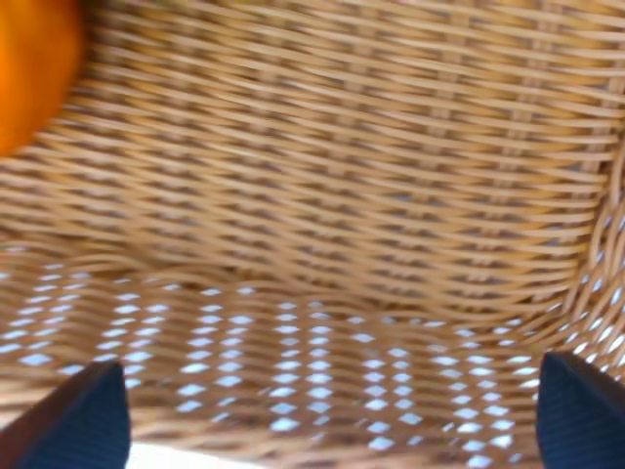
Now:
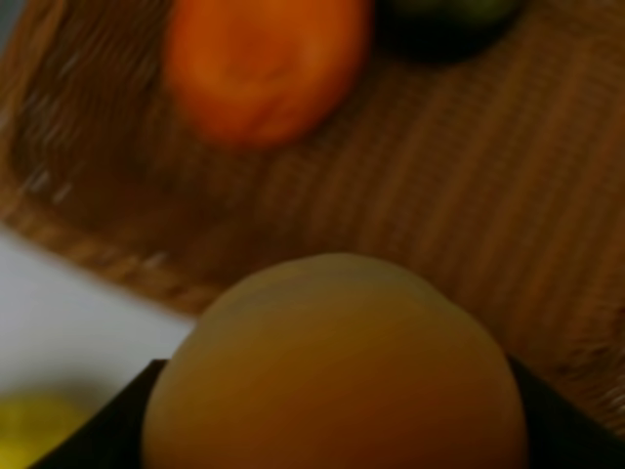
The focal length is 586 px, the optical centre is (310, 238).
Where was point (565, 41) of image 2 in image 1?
out of view
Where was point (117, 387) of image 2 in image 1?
on the gripper
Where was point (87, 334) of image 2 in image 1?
out of view
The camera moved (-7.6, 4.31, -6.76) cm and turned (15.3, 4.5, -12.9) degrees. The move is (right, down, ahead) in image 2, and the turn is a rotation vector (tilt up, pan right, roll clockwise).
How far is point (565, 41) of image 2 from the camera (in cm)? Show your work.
Same point in image 1: out of view, so can't triangulate
Estimated depth ~ 27.9 cm
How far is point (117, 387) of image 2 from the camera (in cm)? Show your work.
Same point in image 1: it moves with the camera, so can't triangulate
Estimated depth ~ 11.0 cm
